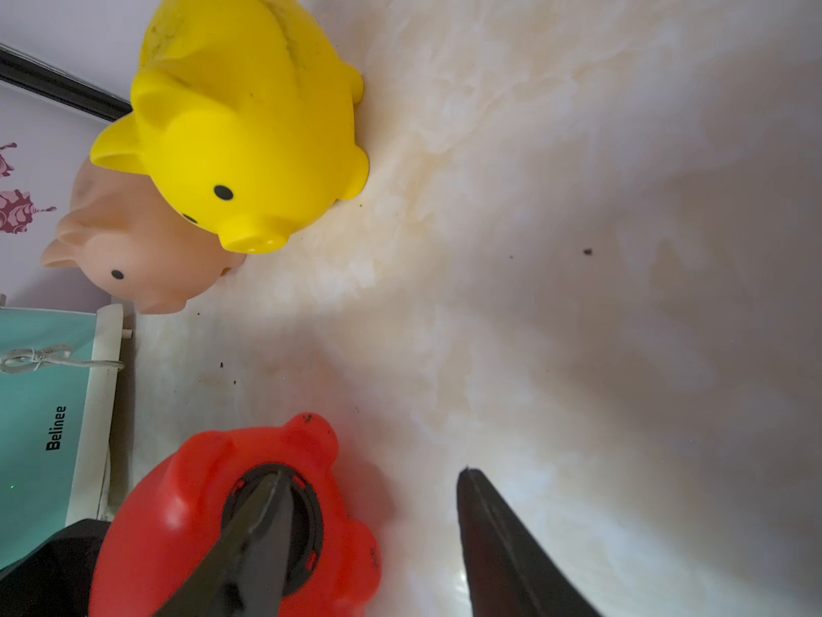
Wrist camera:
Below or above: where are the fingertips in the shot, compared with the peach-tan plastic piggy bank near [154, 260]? Below
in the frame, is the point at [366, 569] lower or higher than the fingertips Lower
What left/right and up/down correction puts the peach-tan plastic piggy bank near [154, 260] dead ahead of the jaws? Left: 0.143 m, up: 0.008 m
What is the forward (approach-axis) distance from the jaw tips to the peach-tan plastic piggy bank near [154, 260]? About 0.145 m
